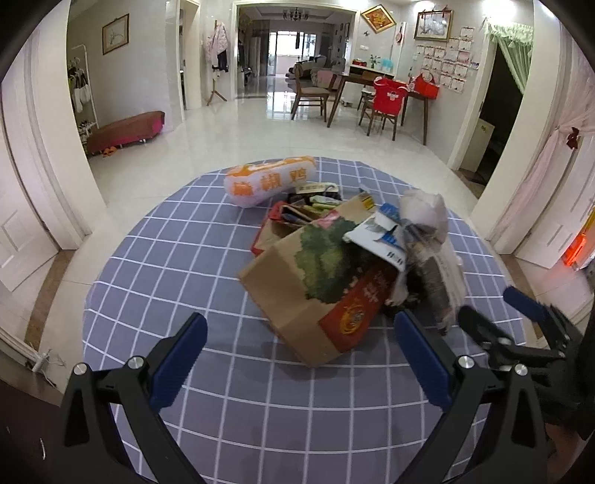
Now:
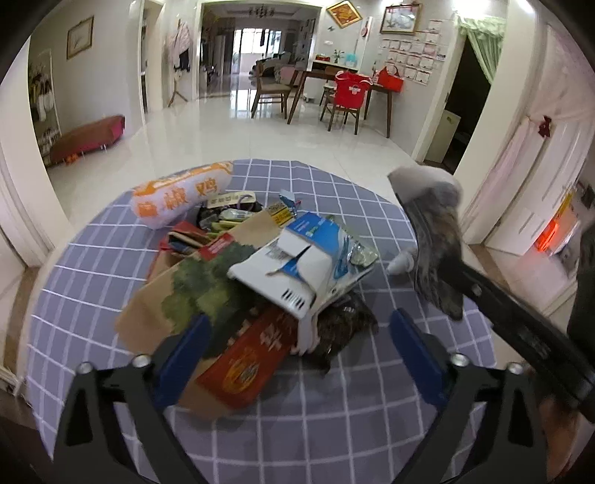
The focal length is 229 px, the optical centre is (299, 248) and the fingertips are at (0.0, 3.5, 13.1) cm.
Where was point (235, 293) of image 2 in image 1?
[347, 255]
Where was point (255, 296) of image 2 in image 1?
[361, 258]
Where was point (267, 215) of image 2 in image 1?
[359, 200]
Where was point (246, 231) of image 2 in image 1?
[347, 211]
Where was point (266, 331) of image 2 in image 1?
[367, 287]
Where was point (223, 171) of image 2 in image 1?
[310, 163]
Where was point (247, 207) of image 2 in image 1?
[331, 195]
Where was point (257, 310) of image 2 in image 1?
[362, 269]
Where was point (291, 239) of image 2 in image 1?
[383, 218]
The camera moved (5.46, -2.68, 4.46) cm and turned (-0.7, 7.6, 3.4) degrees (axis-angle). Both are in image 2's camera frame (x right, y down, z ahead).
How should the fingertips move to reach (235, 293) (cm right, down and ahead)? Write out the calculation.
Match in image 1: (347, 255)
Lens distortion: small
Corrected for the turn = (347, 255) rotated by (0.7, -7.6, -3.4) degrees = (316, 250)
Parallax in x = 316 - 235 = 81 px
Pixels from centre = 316 - 299 = 17 px
Depth = (focal length * move right - pixels from centre * move ahead) / parallax = (229 * 5.46 - 17 * 4.46) / 81 = (1250.34 - 75.82) / 81 = 1174.52 / 81 = 14.5 cm
Right of the camera: about -4.2 cm
Down from the camera: about 3.0 cm
Offset = (right, down, depth) - fingertips = (-4.2, 3.0, 14.5) - (0.0, 3.5, 13.1) = (-4.2, -0.5, 1.4) cm
Between the fingers? maybe
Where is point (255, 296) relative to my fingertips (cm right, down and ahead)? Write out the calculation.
Match in image 1: (361, 258)
Lens distortion: small
Corrected for the turn = (361, 258) rotated by (0.7, -7.6, -3.4) degrees = (330, 252)
Parallax in x = 330 - 255 = 75 px
Pixels from centre = 330 - 299 = 31 px
Depth = (focal length * move right - pixels from centre * move ahead) / parallax = (229 * 5.46 - 31 * 4.46) / 75 = (1250.34 - 138.26) / 75 = 1112.08 / 75 = 14.8 cm
Right of the camera = (x - centre x) * depth / focal length = (255 - 299) * 14.8 / 229 = -2.8 cm
Down from the camera = (y - centre y) * depth / focal length = (296 - 248) * 14.8 / 229 = 3.1 cm
Offset = (right, down, depth) - fingertips = (-2.8, 3.1, 14.8) - (0.0, 3.5, 13.1) = (-2.8, -0.4, 1.7) cm
Between the fingers? no
